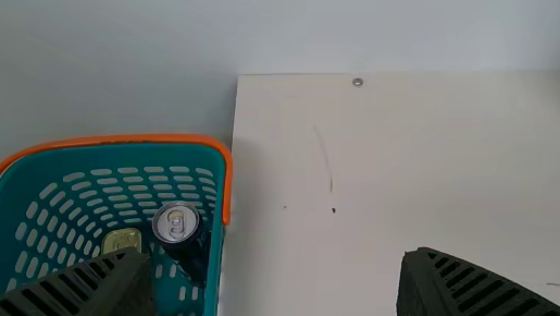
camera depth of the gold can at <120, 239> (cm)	59.2
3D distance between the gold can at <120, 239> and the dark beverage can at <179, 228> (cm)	16.1
